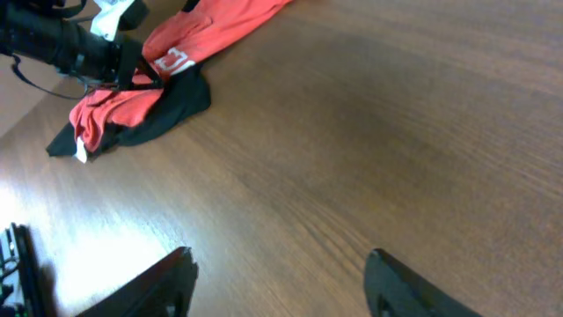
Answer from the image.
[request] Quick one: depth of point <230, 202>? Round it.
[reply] 15in
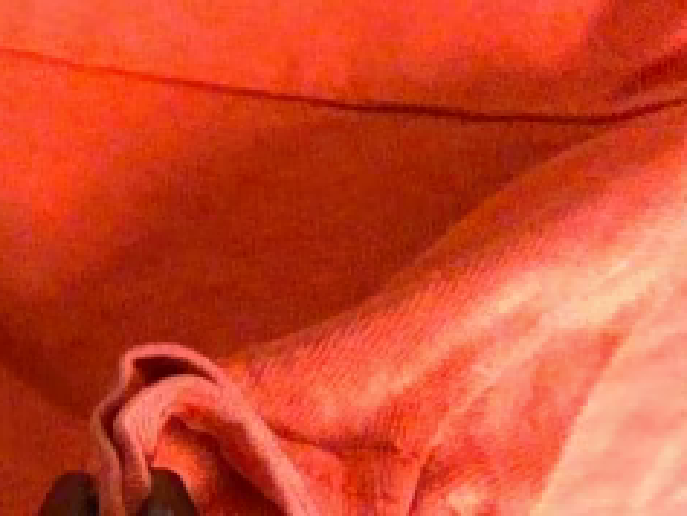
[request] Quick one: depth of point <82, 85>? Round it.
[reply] 8in
